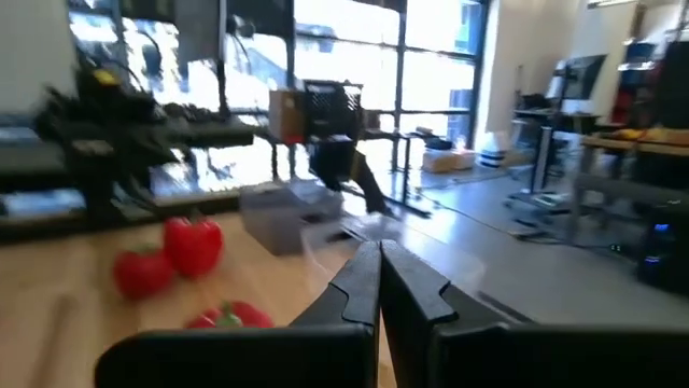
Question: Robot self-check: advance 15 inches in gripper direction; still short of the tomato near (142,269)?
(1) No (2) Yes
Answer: (1)

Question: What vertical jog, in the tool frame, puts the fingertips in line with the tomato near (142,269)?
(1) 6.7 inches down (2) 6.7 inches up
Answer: (1)

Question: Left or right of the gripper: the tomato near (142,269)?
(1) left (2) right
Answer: (1)

